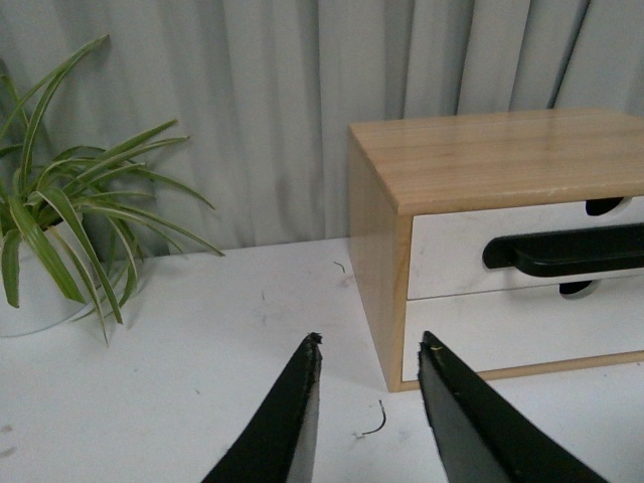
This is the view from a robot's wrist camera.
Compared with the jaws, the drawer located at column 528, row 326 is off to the right.
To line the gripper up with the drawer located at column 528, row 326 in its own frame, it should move 184 millimetres to the right and 180 millimetres down.
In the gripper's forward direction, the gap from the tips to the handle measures 185 millimetres.
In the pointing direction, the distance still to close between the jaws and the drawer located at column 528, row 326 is 207 millimetres.
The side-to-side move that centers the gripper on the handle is 196 millimetres to the right.
